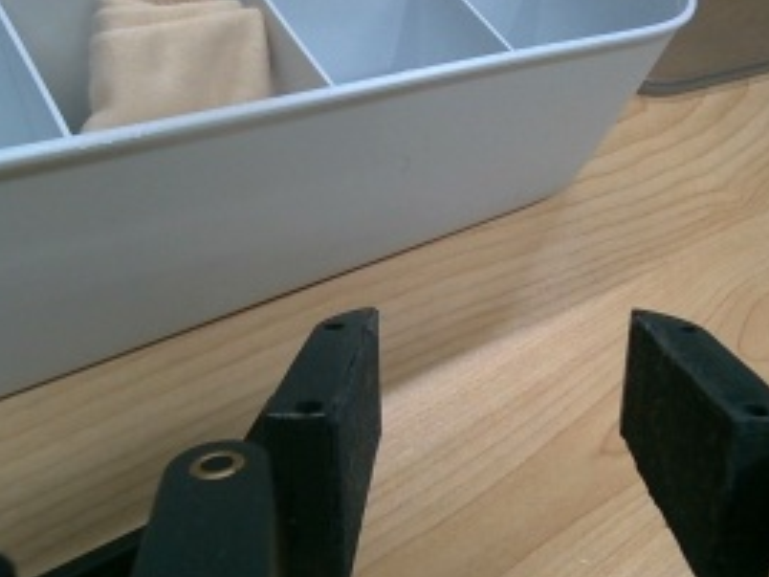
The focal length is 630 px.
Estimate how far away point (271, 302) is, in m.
0.183
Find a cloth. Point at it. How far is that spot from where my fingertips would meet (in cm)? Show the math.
Where the fingertips would meet: at (498, 366), depth ≈ 11.4 cm
Cloth: at (179, 55), depth ≈ 15.3 cm
Forward = object depth - fingertip depth = 15.3 - 11.4 = 3.9 cm
Right of the fingertips ≈ -7.5 cm
Down from the fingertips ≈ -7.4 cm
Straight-line distance = √(forward² + right² + down²) = √(3.9² + (-7.5)² + (-7.4)²) = 11.2 cm
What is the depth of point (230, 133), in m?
0.114
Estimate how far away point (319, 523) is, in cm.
7.6
